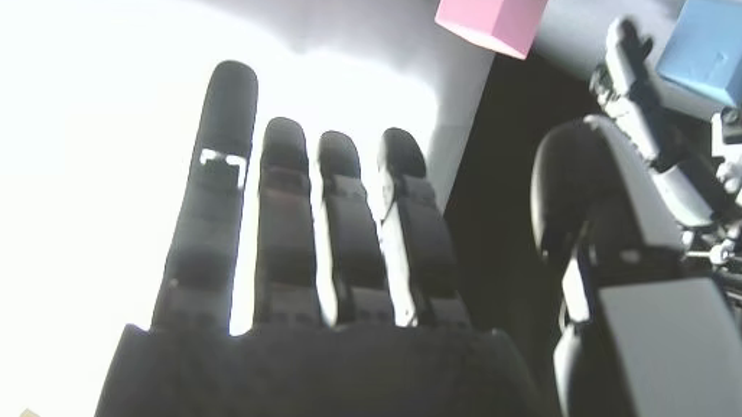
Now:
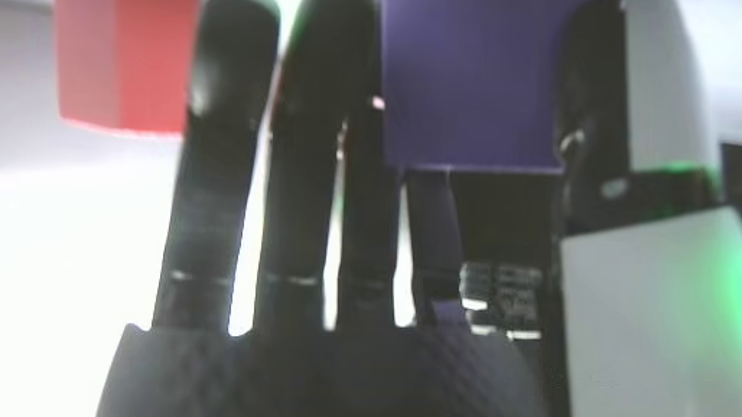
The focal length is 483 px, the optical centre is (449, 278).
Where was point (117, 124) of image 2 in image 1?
out of view
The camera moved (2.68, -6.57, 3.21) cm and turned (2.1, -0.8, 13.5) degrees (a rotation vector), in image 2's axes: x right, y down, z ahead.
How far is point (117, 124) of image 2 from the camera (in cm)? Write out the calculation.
Match in image 1: out of view, so can't triangulate
Estimated depth ≈ 15.5 cm
